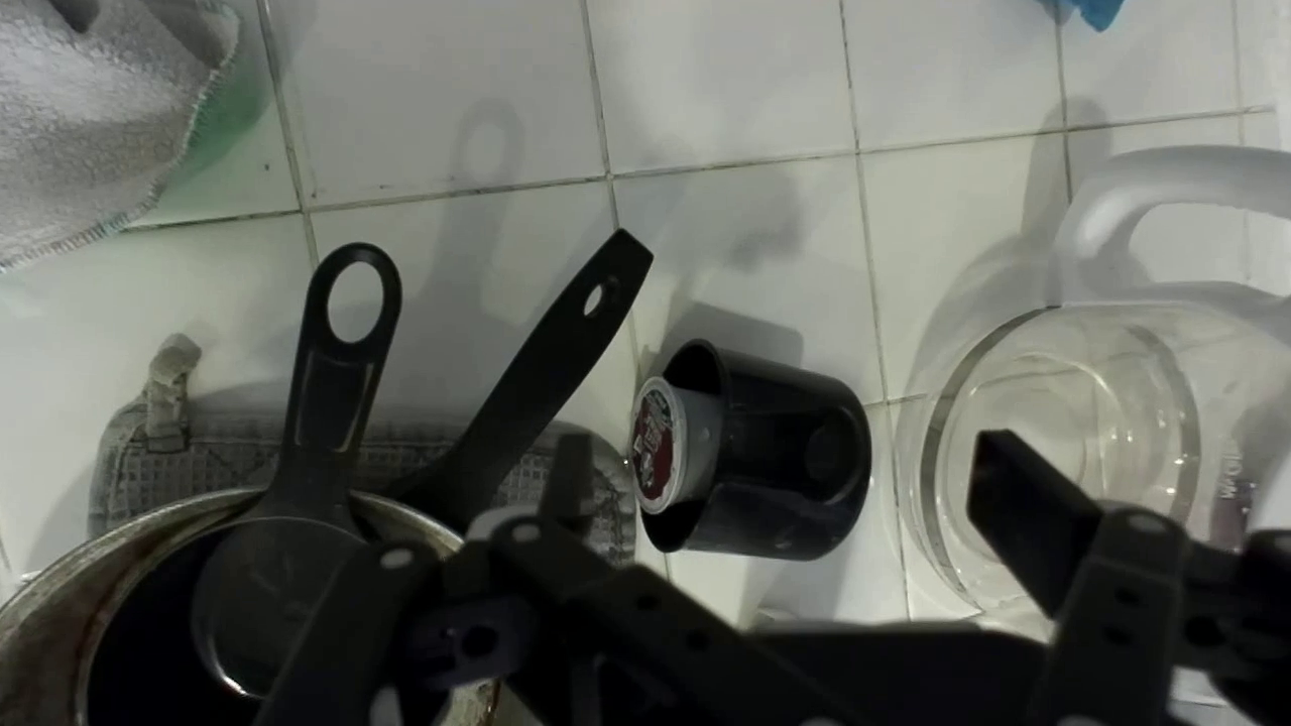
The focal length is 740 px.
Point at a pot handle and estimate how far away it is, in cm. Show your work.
Position in the image: (535, 374)
Endpoints: (424, 513), (651, 254)
Size in pixels = sqrt((651 - 424)**2 + (513 - 254)**2) = 344 px
True size ~ 10.7 cm
Depth = focal length * true size / size in pixels = 740 * 10.7 / 344 = 23.0 cm
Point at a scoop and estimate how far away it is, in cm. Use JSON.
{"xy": [333, 410], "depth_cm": 20.0}
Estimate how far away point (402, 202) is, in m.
0.27
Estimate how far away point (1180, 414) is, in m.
0.33
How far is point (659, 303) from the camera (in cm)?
29.8
